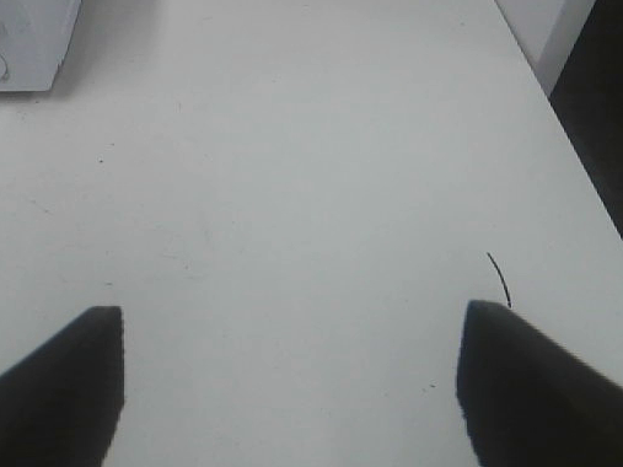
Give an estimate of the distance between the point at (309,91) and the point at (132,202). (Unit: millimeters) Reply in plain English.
The 3D distance between the point at (309,91) and the point at (132,202) comes to 190 mm.
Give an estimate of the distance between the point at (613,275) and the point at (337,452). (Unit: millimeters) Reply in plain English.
The 3D distance between the point at (613,275) and the point at (337,452) comes to 234 mm.
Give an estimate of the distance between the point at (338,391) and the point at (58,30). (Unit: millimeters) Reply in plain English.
The 3D distance between the point at (338,391) and the point at (58,30) comes to 372 mm.
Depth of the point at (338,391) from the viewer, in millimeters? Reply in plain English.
The estimated depth of the point at (338,391) from the camera is 374 mm.
